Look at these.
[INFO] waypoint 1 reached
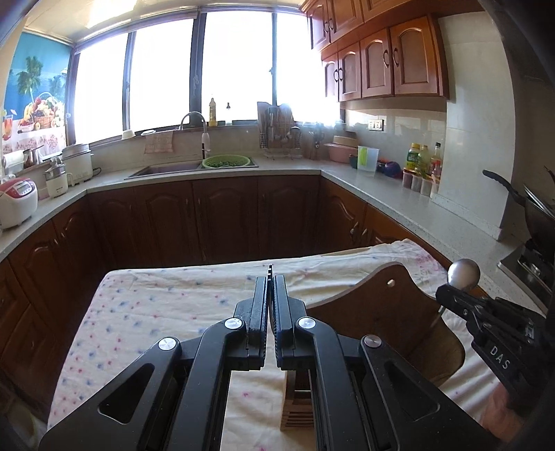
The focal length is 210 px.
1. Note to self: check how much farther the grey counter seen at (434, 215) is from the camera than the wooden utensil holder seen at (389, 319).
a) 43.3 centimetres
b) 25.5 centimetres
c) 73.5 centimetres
a
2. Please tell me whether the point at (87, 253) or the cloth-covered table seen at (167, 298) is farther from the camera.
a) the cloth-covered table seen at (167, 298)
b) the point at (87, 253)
b
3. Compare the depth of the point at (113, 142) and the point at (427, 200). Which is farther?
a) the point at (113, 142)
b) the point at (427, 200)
a
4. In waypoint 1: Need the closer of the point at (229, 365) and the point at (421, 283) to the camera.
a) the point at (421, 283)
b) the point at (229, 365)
b
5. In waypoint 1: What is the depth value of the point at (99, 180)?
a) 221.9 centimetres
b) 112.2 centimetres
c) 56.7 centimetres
b
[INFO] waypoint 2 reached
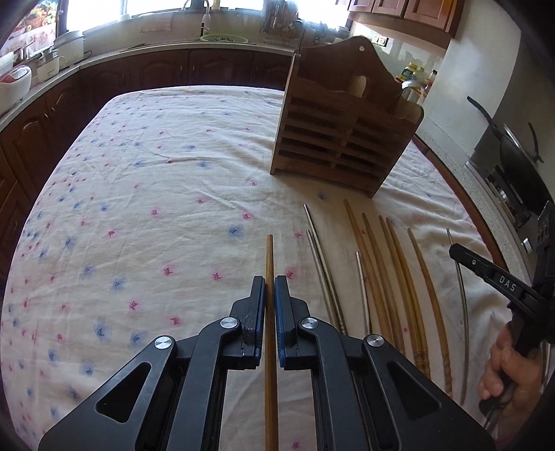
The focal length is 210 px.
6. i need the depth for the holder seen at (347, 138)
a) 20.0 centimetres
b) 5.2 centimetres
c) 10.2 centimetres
a
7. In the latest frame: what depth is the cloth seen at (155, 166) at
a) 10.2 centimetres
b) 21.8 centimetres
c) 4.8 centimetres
b
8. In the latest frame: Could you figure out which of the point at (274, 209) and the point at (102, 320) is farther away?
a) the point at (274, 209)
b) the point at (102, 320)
a
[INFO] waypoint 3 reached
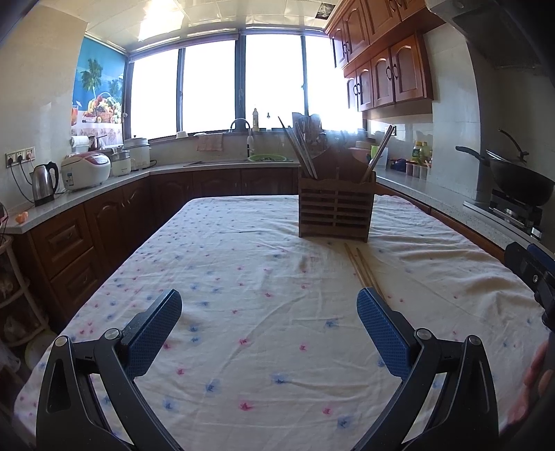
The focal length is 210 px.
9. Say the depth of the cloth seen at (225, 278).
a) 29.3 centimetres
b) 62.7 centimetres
a
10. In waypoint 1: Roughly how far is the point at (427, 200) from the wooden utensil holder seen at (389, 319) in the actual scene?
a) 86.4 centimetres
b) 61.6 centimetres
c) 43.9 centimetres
a
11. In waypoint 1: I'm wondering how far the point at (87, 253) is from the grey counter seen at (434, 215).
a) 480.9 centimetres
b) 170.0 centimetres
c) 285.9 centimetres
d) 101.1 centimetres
b
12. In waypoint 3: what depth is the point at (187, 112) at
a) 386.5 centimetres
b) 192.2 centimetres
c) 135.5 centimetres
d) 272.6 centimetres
b
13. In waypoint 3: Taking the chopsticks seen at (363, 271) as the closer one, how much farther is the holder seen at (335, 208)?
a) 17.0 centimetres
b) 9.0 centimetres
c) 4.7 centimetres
b
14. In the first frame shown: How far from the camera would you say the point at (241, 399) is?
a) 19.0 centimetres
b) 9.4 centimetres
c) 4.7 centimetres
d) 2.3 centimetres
a
